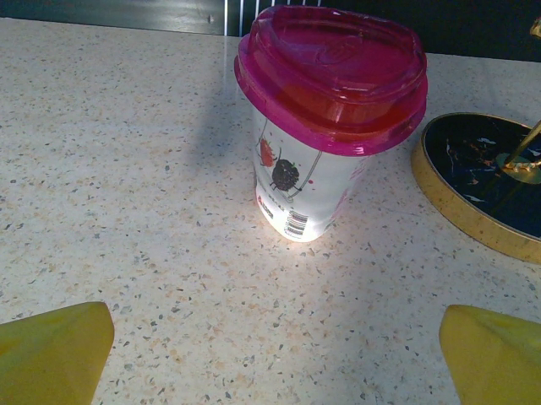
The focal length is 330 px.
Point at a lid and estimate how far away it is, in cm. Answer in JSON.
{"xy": [336, 76], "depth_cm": 12.7}
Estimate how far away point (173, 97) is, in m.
0.307
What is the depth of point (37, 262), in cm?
18.2
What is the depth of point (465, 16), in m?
0.424
